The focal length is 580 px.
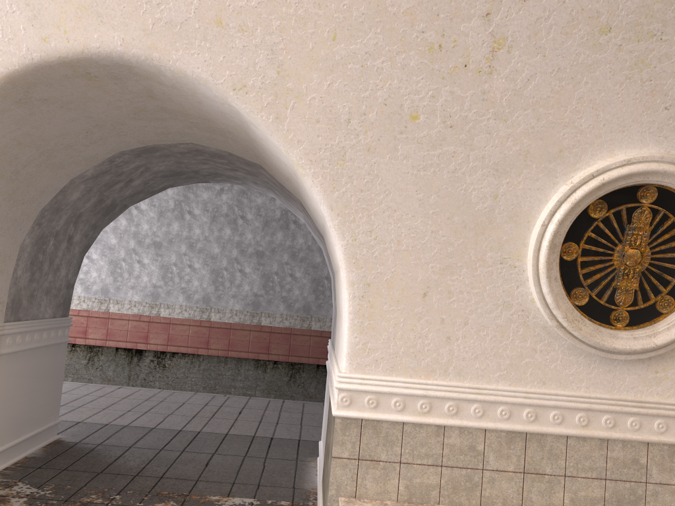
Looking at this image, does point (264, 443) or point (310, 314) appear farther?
point (310, 314)

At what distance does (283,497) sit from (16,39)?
12.4 ft

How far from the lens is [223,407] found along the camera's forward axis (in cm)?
813

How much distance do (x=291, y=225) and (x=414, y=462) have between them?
315 inches

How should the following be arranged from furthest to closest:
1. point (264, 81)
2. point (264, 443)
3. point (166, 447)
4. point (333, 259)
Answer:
point (264, 443)
point (166, 447)
point (333, 259)
point (264, 81)

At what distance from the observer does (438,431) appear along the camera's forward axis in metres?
3.52

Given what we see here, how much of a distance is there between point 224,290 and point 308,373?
2.37 metres

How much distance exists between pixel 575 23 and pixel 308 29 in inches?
52.6

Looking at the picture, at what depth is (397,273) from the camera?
3500 mm

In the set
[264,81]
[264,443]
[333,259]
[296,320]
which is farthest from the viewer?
[296,320]

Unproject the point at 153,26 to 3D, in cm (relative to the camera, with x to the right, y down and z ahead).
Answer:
(-95, -116, 300)

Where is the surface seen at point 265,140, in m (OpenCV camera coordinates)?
(-0.43, -0.68, 3.53)

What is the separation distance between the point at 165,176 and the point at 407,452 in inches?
153

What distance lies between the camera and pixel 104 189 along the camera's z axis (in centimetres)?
547

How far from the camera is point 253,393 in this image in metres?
11.6

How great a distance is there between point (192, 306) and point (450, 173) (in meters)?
9.10

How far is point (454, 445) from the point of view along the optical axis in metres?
3.51

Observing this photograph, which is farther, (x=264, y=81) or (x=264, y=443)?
(x=264, y=443)

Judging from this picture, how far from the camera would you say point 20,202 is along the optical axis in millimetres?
4473

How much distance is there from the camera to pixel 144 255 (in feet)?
37.6

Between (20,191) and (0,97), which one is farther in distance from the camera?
(20,191)

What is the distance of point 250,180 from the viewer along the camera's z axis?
606 cm

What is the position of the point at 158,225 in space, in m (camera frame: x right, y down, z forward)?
(-3.44, -0.53, 11.24)
